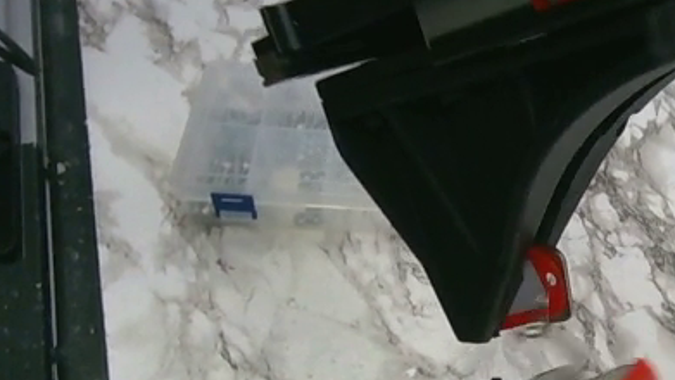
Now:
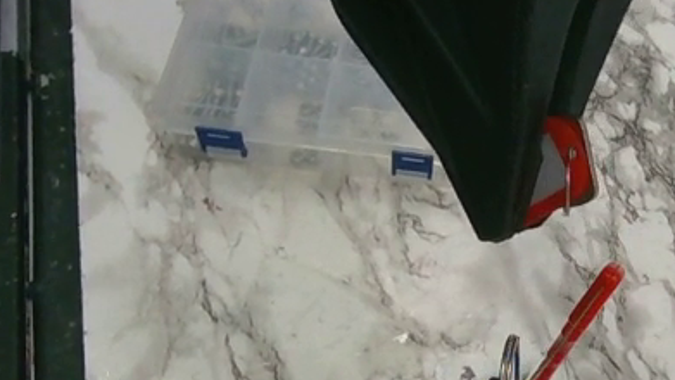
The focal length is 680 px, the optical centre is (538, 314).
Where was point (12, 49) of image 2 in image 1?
[33, 141]
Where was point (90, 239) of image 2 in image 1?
[112, 302]
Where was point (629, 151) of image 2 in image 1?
[602, 196]
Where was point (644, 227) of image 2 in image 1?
[623, 261]
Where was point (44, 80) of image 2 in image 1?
[60, 167]
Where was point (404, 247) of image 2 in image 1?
[406, 292]
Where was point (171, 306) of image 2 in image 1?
[192, 357]
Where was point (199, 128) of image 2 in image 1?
[214, 194]
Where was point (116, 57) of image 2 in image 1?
[128, 143]
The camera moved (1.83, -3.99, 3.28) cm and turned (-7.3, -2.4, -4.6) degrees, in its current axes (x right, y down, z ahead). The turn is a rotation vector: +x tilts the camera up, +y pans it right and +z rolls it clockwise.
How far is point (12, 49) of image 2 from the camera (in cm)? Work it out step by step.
In image 1: (33, 141)
Lens distortion: too large to triangulate
Depth ≈ 46.0 cm
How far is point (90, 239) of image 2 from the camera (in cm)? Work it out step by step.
In image 1: (112, 302)
Lens distortion: too large to triangulate
Depth ≈ 40.9 cm
